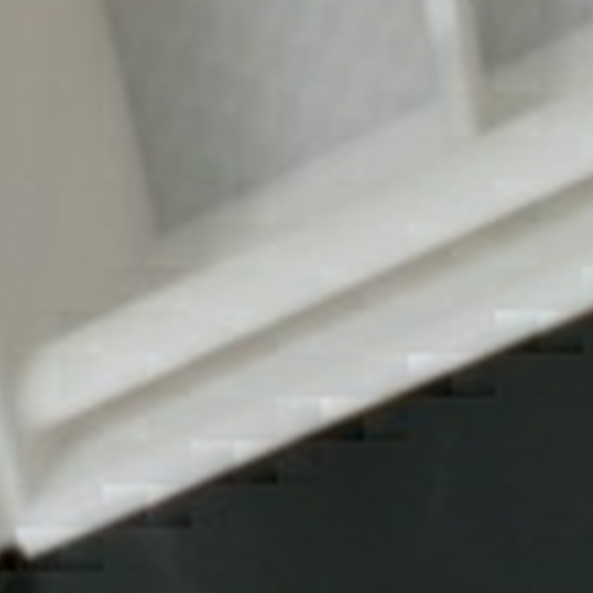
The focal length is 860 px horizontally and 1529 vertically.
**Which object lies further away from the lens, the spot at pixel x=171, y=416 or the spot at pixel x=291, y=116? Reply in plain English.**
The spot at pixel x=291, y=116 lies farther out.

**Which object lies further away from the lens, the spot at pixel x=421, y=579 or the spot at pixel x=95, y=220? Reply in plain English.**
The spot at pixel x=421, y=579 lies farther out.

**Which object lies further away from the lens, the spot at pixel x=350, y=280 or the spot at pixel x=454, y=437? Reply in plain English.**
The spot at pixel x=454, y=437 lies farther out.

**Estimate how far from the lens the spot at pixel x=399, y=454 is. Reply in plain English.**
It's about 178 mm away.

**How far is it from the spot at pixel x=421, y=579 over to the spot at pixel x=291, y=116? Reply in plain English.**
Estimated: 64 mm.

